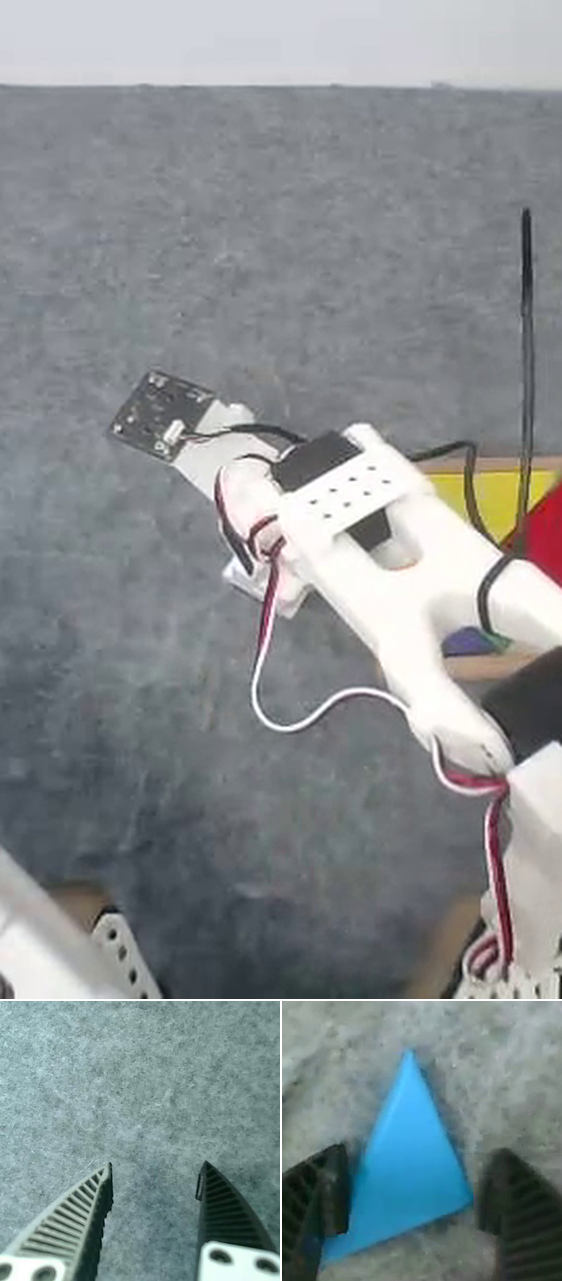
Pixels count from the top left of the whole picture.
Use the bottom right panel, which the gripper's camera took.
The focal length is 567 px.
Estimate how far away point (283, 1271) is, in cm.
8.9
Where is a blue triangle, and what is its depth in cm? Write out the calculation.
Position in the image: (406, 1150)
Opposite edges: (360, 1154), (471, 1201)
Apparent span = sqrt((471 - 360)**2 + (1201 - 1154)**2) = 121 px
Real span ~ 2.6 cm
Distance from the camera = focal length * real span / apparent span = 567 * 2.6 / 121 = 12.2 cm
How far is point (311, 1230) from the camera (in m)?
0.102
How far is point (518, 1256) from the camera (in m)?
0.093
